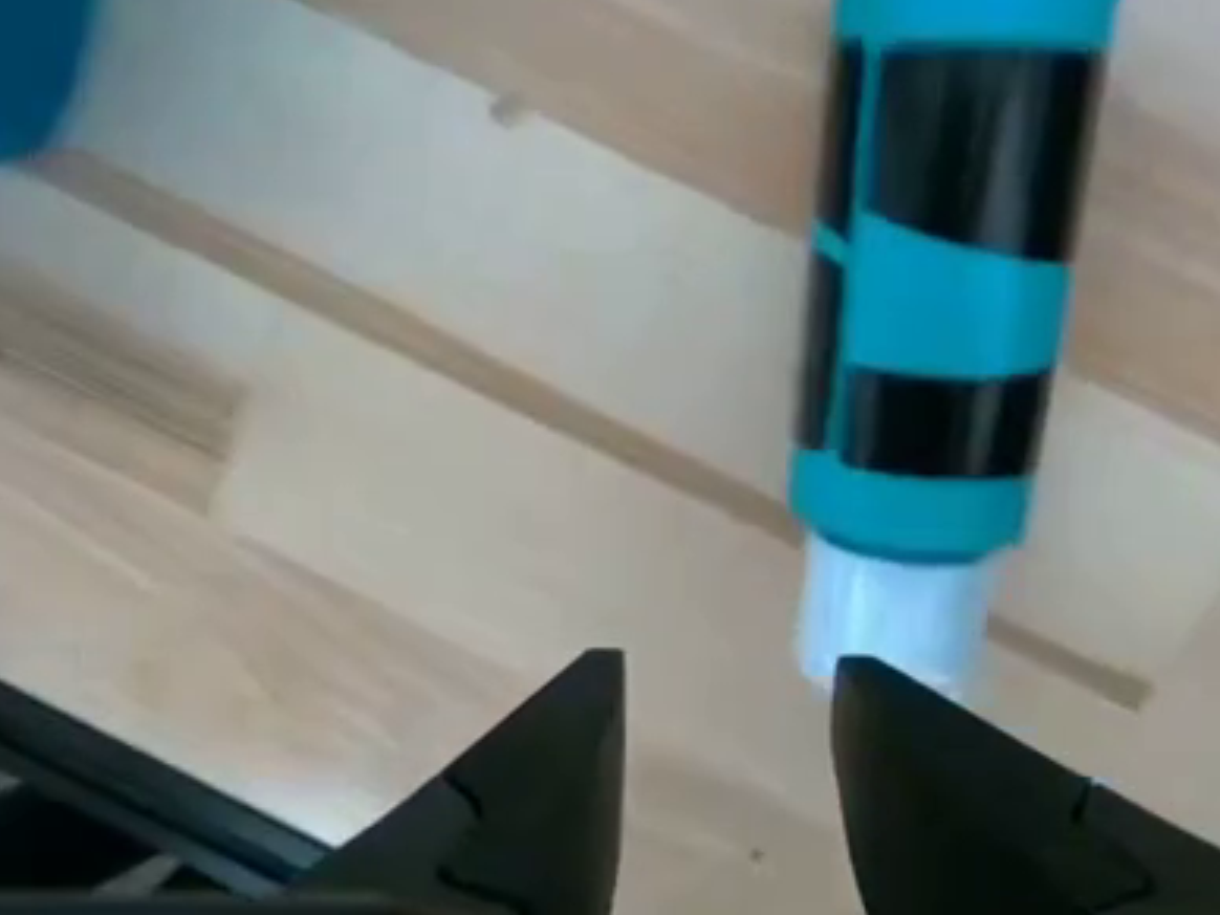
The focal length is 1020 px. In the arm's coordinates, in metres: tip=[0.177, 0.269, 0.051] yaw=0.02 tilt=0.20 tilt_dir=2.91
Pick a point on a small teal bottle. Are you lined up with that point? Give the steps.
Small teal bottle: at (973, 23)
Where the gripper would land: (772, 518)
Error right in the image ~ 0.020 m
Error up in the image ~ 0.069 m
Image right, in the arm's axes = (cos(yaw), sin(yaw)) = (cos(0.02), sin(0.02)) = (1.000, 0.020)
Image up, in the arm's axes = (-sin(yaw), cos(yaw)) = (-0.020, 1.000)
Move = error right * image right + error up * image up = 0.020 * (1.000, 0.020) + 0.069 * (-0.020, 1.000) = (0.019, 0.069) m
Target = tip + move = (0.177, 0.269) + (0.019, 0.069) = (0.196, 0.338) m
Length of the move = sqrt(0.019**2 + 0.069**2) = 0.072 m
Lined up (within 0.02 m)? 0.072 >= 0.02, so no
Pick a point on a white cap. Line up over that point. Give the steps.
White cap: at (891, 608)
Where the gripper would land: (772, 518)
Error right in the image ~ 0.018 m
Error up in the image ~ -0.003 m
Image right, in the arm's axes = (cos(yaw), sin(yaw)) = (cos(0.02), sin(0.02)) = (1.000, 0.020)
Image up, in the arm's axes = (-sin(yaw), cos(yaw)) = (-0.020, 1.000)
Move = error right * image right + error up * image up = 0.018 * (1.000, 0.020) + (-0.003) * (-0.020, 1.000) = (0.018, -0.003) m
Target = tip + move = (0.177, 0.269) + (0.018, -0.003) = (0.195, 0.266) m
Length of the move = sqrt(0.018**2 + (-0.003)**2) = 0.018 m
Lined up before moving (within 0.02 m)? 0.018 < 0.02, so yes
